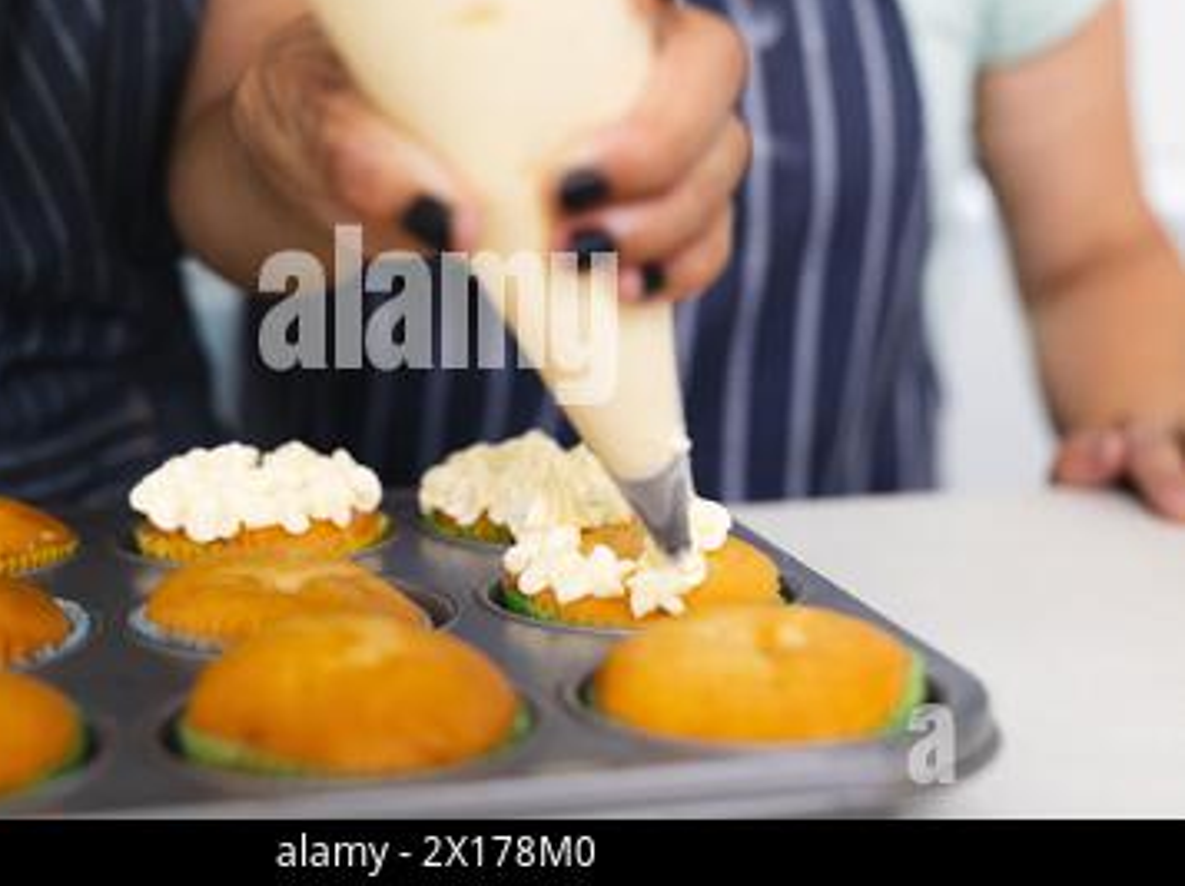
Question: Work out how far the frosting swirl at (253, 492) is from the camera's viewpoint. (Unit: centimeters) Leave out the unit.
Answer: 75.8

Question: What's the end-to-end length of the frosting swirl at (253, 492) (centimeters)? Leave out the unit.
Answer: 6.4

